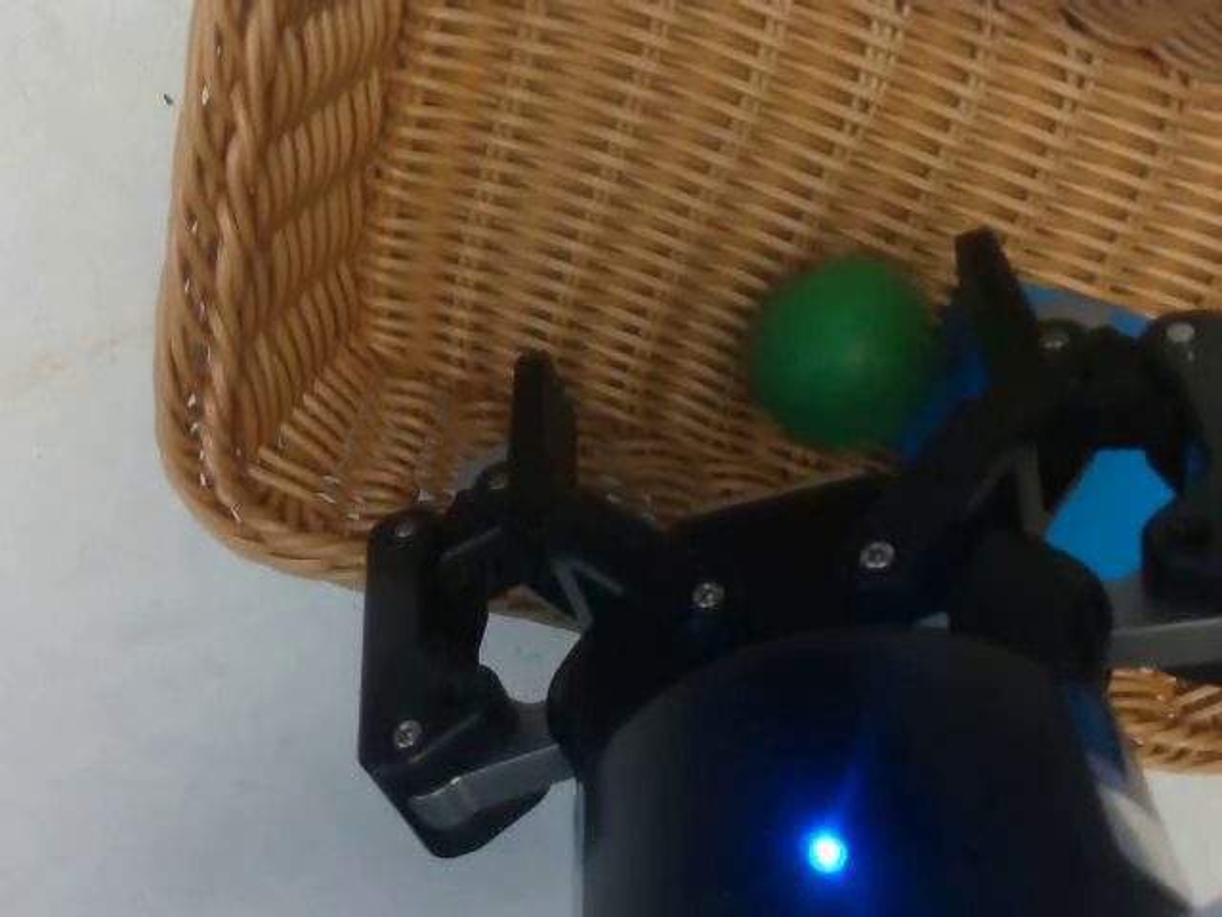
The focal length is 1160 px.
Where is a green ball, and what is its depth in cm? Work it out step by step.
Location: (842, 358)
Endpoints: (842, 258), (842, 447)
Apparent size = 447 - 258 = 189 px
Real size ≈ 4.5 cm
Depth = focal length * real size / apparent size = 1160 * 4.5 / 189 = 27.6 cm
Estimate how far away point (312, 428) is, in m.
0.27
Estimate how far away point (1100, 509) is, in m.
0.26
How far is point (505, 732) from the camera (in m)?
0.15
